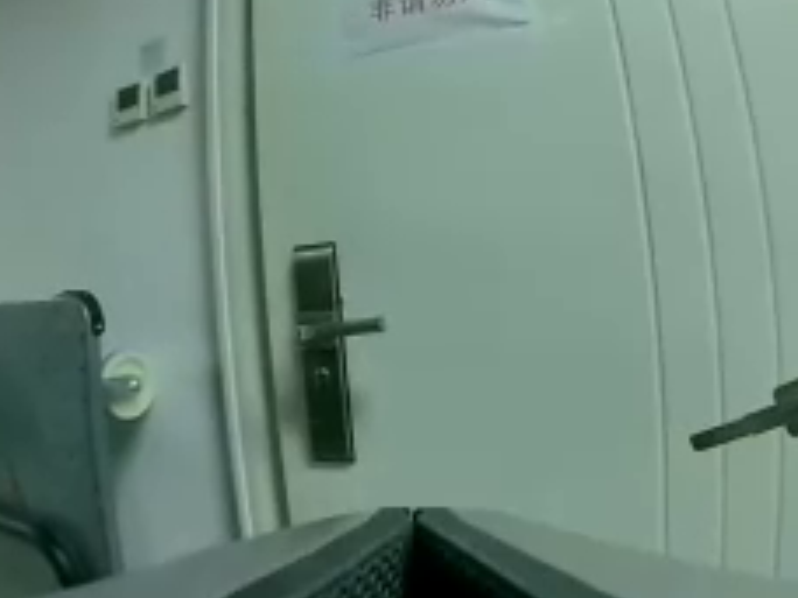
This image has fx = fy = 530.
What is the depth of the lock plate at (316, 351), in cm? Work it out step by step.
Actual size: about 33.5 cm
Edges: (328, 241), (350, 464)
Apparent size = sqrt((350 - 328)^2 + (464 - 241)^2) = 224 px
Distance from the camera = focal length * actual size / apparent size = 530 * 33.5 / 224 = 79.3 cm
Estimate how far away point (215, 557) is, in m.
0.08
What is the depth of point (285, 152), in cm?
81.7
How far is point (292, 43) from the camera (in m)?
0.82
